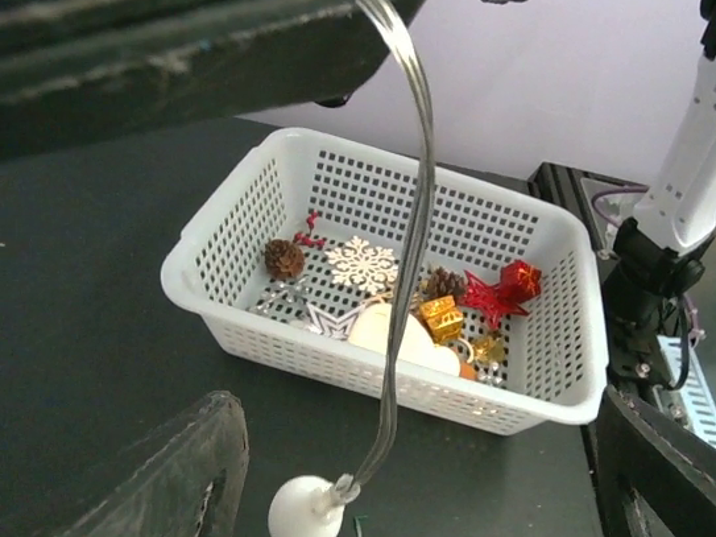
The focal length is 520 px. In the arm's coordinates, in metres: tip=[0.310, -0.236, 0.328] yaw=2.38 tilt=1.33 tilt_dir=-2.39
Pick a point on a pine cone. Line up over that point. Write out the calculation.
Pine cone: at (282, 255)
Going straight down, the gripper lands: below the image
Offset right in the image ≈ -0.085 m
Offset up in the image ≈ 0.322 m
Image right, in the arm's axes = (cos(yaw), sin(yaw)) = (cos(2.38), sin(2.38)) = (-0.724, 0.690)
Image up, in the arm's axes = (-sin(yaw), cos(yaw)) = (-0.690, -0.724)
Move = offset right * image right + offset up * image up = -0.085 * (-0.724, 0.690) + 0.322 * (-0.690, -0.724) = (-0.161, -0.292) m
Goal = tip + move = (0.310, -0.236) + (-0.161, -0.292) = (0.149, -0.528) m
Distance to move = sqrt((-0.161)^2 + (-0.292)^2) = 0.333 m
Lined up before the move (within 0.02 m)? 0.333 >= 0.02, so no
